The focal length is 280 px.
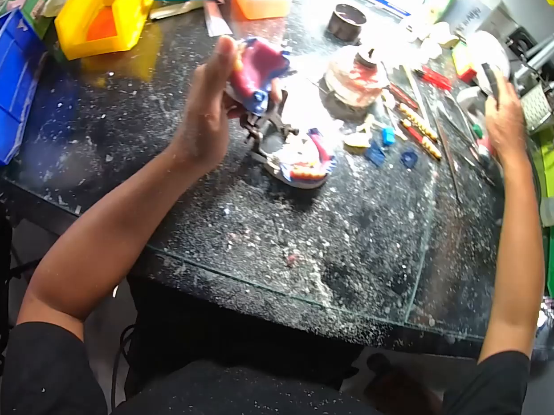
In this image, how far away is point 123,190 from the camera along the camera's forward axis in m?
0.210

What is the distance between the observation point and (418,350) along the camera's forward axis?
11.31 inches

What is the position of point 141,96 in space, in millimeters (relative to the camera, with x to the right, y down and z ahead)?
(-161, -138, 284)

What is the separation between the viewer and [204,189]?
10.93 inches

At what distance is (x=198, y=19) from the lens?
1.053ft

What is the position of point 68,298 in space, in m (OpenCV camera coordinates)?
(-0.187, 0.083, 0.185)

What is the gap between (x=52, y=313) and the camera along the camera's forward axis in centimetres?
17.5

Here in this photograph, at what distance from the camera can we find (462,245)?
32.6cm

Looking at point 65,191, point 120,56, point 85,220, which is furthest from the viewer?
point 120,56

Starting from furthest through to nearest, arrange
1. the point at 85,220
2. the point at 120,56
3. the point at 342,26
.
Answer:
the point at 342,26, the point at 120,56, the point at 85,220

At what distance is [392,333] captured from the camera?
0.940ft

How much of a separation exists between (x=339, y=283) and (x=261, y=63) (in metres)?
0.228

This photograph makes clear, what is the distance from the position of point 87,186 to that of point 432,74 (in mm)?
525

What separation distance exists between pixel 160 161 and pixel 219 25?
0.243 meters

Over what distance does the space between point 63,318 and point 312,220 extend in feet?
0.898

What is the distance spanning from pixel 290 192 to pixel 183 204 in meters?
0.113

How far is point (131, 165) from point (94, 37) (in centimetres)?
21.2

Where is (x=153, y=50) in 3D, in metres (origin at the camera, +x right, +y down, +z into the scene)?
(-0.160, -0.217, 0.299)

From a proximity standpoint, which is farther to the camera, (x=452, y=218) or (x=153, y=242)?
(x=452, y=218)

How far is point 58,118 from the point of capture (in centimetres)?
25.9

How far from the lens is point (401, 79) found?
0.360 m

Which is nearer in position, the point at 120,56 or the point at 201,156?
the point at 201,156

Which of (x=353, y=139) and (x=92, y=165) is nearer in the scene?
(x=92, y=165)
